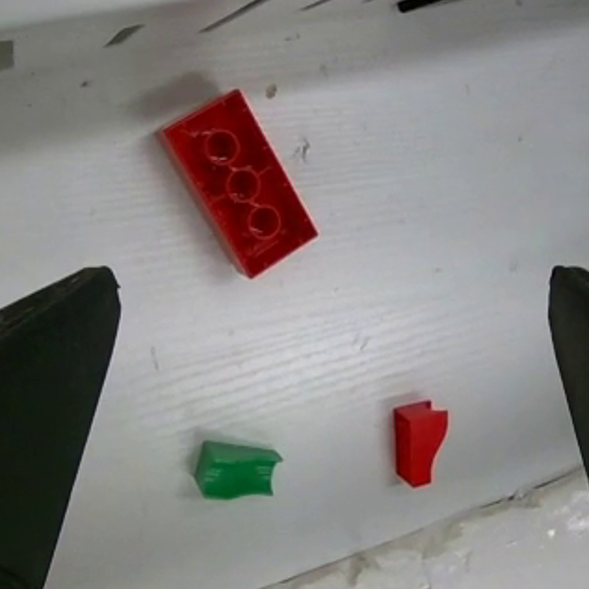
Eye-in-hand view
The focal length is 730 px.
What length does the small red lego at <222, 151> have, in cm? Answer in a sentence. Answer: The object referred to as the small red lego at <222, 151> is roughly 6.4 centimeters long.
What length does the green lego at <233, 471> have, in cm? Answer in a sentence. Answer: The object referred to as the green lego at <233, 471> is roughly 3.2 centimeters long.
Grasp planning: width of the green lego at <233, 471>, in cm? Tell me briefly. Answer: The green lego at <233, 471> is roughly 2.0 centimeters across.
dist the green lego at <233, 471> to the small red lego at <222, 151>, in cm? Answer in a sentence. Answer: The vector from the green lego at <233, 471> to the small red lego at <222, 151> has a length of 12.5 centimeters.
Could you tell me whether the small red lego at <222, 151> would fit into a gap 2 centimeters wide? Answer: no
